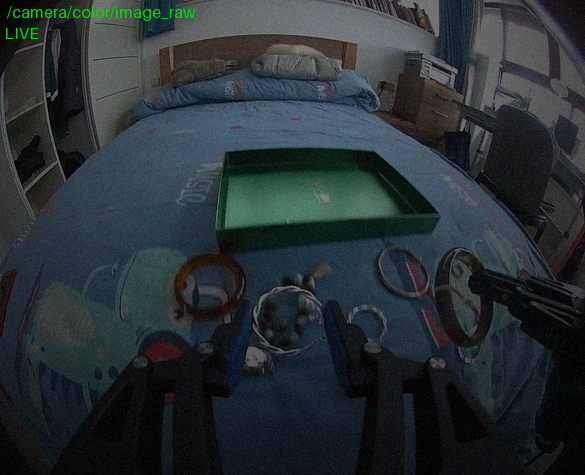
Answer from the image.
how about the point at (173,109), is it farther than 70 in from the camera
No
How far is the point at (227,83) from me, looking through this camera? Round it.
Around 40 in
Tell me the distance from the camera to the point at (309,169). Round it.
Around 16 in
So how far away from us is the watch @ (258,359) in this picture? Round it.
Around 7 in
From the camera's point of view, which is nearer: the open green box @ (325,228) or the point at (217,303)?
The point at (217,303)
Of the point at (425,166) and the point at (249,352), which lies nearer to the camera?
The point at (249,352)
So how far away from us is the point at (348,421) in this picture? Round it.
Around 5 in
